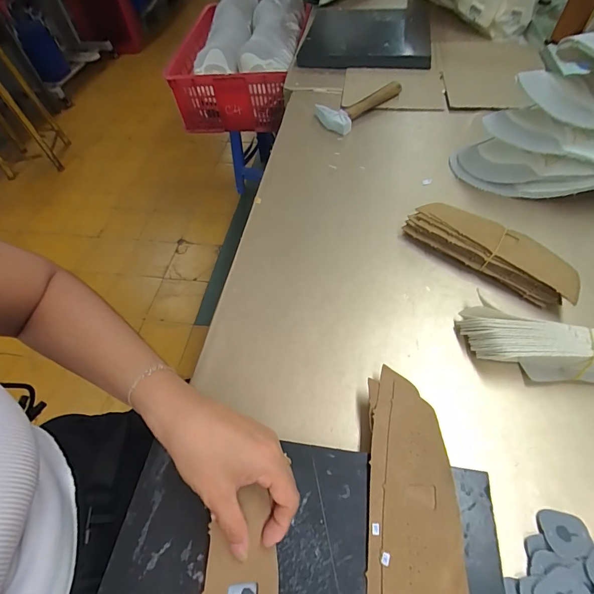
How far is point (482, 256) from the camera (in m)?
0.422
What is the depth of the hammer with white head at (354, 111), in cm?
69.3
